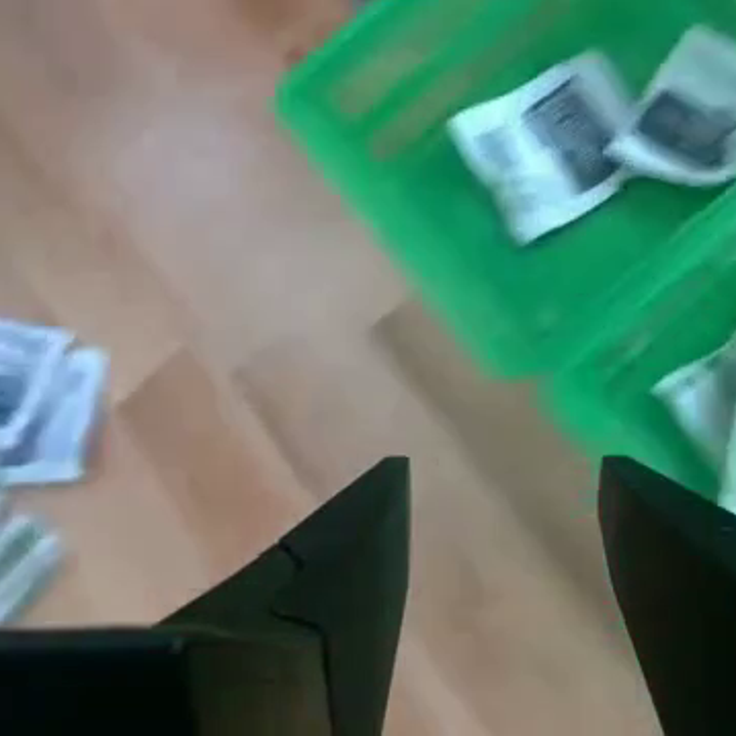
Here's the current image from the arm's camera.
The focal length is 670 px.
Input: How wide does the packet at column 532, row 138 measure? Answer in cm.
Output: The packet at column 532, row 138: about 5.2 cm.
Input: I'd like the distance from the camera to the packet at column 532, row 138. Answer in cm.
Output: The packet at column 532, row 138 sits about 22.3 cm away.
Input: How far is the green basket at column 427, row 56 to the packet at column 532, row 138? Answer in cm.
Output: approx 4.3 cm
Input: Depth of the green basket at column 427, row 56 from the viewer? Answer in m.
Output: Looks like 0.212 m.
